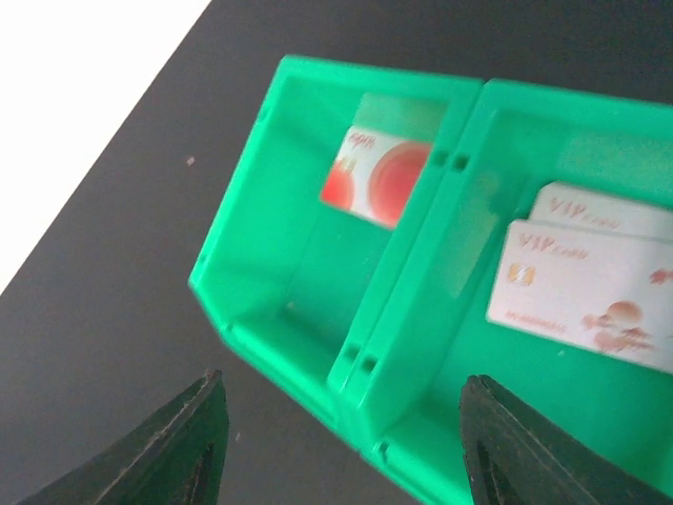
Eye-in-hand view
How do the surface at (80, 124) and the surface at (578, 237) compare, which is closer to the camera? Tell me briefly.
That would be the surface at (578, 237).
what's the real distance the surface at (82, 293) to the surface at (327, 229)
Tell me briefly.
The distance is about 33.4 centimeters.
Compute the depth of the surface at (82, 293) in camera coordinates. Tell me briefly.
46.1 centimeters.
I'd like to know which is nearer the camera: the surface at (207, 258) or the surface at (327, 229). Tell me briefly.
Closer: the surface at (207, 258)
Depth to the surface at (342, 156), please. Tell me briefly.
The depth is 27.9 centimeters.
